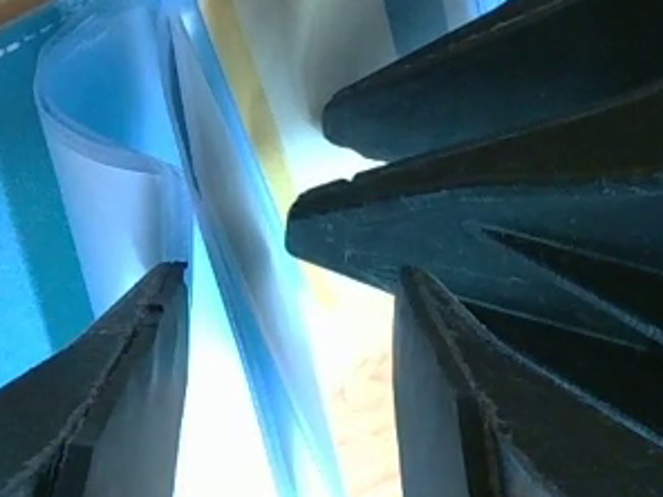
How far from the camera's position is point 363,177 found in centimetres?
16.2

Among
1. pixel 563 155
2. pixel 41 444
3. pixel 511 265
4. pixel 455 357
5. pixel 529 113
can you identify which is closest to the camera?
pixel 41 444

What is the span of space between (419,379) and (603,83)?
0.081m

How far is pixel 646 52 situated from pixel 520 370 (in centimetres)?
8.3

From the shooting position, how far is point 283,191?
0.197m

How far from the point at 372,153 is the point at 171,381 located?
8.8 cm

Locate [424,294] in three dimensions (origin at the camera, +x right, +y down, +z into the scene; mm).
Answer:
(12, 6, 129)

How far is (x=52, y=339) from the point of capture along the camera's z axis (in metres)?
0.186

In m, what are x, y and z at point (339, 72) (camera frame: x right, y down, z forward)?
(0.001, -0.035, 0.190)

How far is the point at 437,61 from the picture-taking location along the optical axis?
0.570 ft

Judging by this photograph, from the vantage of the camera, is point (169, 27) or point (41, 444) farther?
point (169, 27)

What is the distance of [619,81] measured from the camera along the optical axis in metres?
0.171

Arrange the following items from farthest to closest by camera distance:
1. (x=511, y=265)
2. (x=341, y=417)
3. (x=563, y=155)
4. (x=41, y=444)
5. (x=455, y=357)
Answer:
1. (x=341, y=417)
2. (x=511, y=265)
3. (x=563, y=155)
4. (x=455, y=357)
5. (x=41, y=444)

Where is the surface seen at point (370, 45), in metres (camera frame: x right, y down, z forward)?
(0.008, -0.040, 0.190)

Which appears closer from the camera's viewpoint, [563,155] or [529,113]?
[563,155]

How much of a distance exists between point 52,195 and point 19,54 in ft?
0.089

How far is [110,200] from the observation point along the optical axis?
164mm

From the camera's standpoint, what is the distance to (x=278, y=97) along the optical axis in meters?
0.186

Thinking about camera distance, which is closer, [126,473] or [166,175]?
[126,473]

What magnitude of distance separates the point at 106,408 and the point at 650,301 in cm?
9.2

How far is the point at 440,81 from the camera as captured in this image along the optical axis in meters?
0.178

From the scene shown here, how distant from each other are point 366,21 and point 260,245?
49 millimetres

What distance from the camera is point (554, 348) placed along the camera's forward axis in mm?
168
